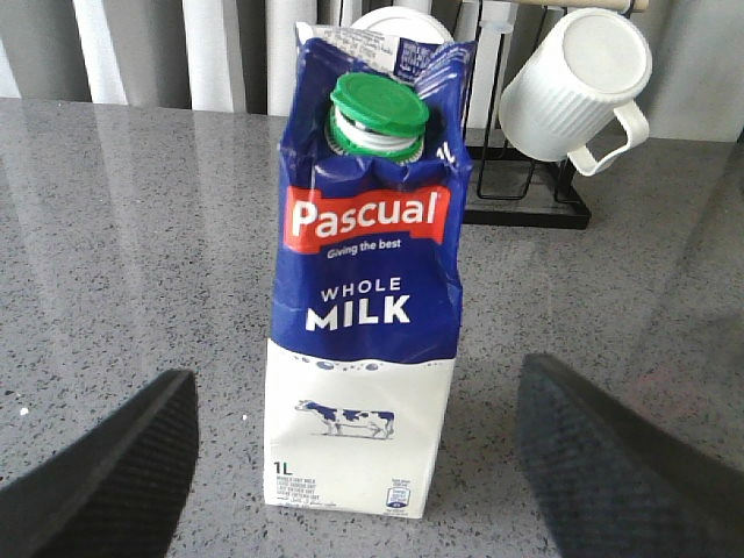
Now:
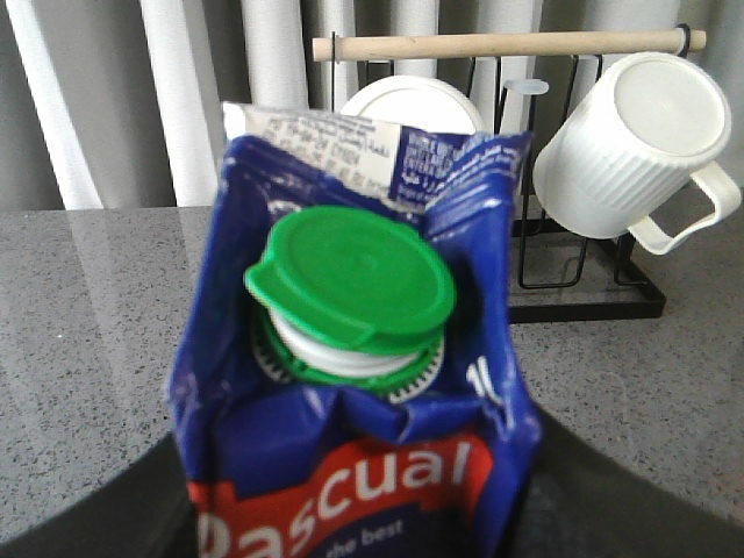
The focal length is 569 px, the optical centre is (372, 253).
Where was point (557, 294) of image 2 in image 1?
[507, 206]
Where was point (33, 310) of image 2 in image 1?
[76, 179]
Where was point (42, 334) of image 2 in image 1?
[86, 197]
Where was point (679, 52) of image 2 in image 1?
[624, 12]
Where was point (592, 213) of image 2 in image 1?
[539, 137]
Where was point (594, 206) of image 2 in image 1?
[540, 131]
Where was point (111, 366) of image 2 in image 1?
[145, 225]
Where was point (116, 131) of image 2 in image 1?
[144, 35]
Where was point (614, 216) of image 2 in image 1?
[555, 141]
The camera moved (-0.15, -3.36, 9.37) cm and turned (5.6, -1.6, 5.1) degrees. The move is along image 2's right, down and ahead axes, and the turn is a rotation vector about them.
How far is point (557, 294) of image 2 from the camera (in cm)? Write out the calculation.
Same point in image 1: (507, 206)
Lens distortion: small
Corrected for the turn = (507, 206) rotated by (-5.6, 1.6, -5.1) degrees = (521, 249)
Parallax in y = 249 - 294 = -45 px
Pixels from centre = 249 - 253 = -4 px
Depth = (focal length * move down - pixels from centre * move ahead) / parallax = (569 * (-3.36) - (-4) * 9.37) / (-45) = (-1911.84 - (-37.48)) / (-45) = -1874.36 / (-45) = 41.7 cm
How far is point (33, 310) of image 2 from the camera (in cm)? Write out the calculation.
Same point in image 1: (76, 179)
Lens distortion: small
Corrected for the turn = (76, 179) rotated by (-5.6, 1.6, -5.1) degrees = (95, 261)
Parallax in x = 95 - 33 = 62 px
Pixels from centre = 95 - 372 = -277 px
Depth = (focal length * move right - pixels from centre * move ahead) / parallax = (569 * (-0.15) - (-277) * 9.37) / 62 = (-85.35 - (-2595.49)) / 62 = 2510.14 / 62 = 40.5 cm
